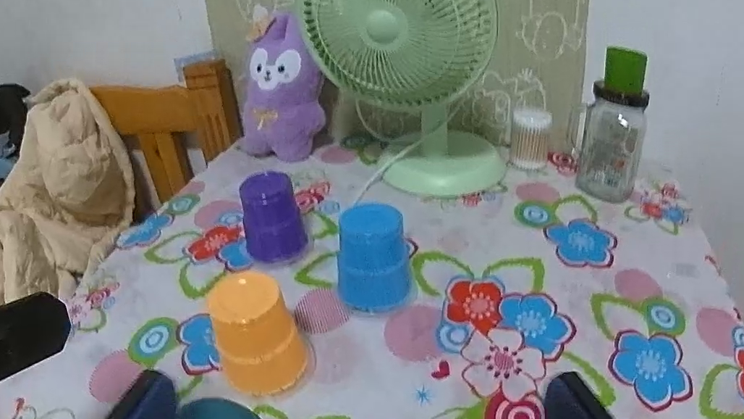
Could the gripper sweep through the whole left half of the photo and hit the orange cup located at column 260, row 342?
Yes
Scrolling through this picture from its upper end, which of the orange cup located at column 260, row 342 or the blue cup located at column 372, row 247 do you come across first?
The blue cup
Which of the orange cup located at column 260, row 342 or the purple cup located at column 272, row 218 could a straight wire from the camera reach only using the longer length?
The purple cup
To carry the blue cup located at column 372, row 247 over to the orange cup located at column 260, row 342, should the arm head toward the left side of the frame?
Yes
